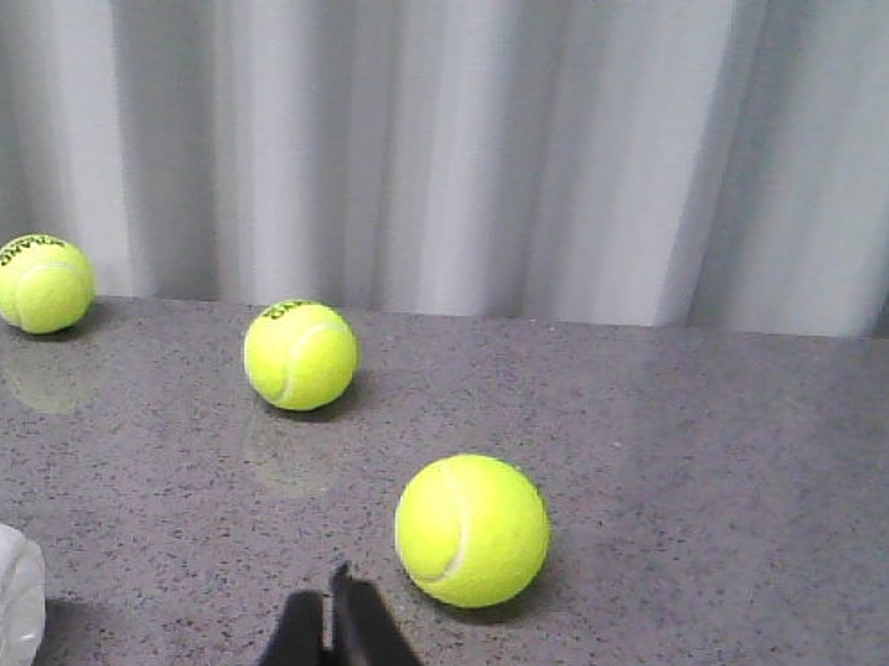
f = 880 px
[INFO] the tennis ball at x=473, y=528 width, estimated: 6.5cm.
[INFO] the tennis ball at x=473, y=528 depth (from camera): 36.6cm.
